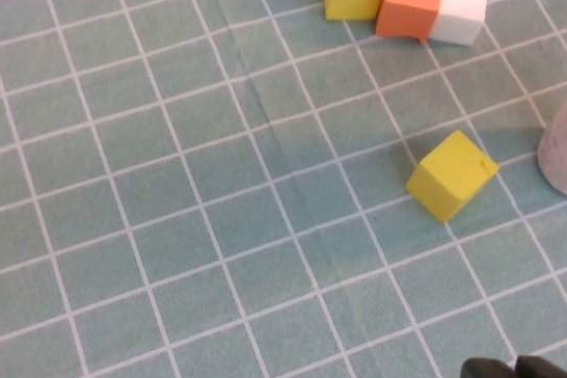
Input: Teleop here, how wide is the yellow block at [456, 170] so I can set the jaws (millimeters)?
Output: approximately 47 mm
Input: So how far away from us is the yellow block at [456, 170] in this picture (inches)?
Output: approximately 14.8 in
